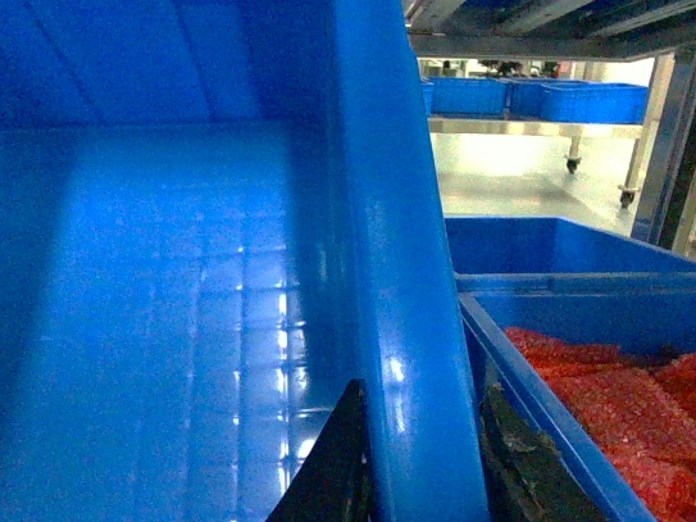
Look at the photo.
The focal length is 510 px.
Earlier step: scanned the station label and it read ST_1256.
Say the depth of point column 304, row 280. 25.9 centimeters
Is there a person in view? No, nobody is in view.
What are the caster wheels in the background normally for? They let a cart or rack be rolled around on the floor.
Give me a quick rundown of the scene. A large blue plastic tote fills the left and middle of the view, with dark gripper parts at the bottom edge. To the right is another blue bin holding red, mesh-like items. Behind them is metal shelving and a wheeled rack with more blue bins on it.
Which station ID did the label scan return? The scan returned ST_1256.
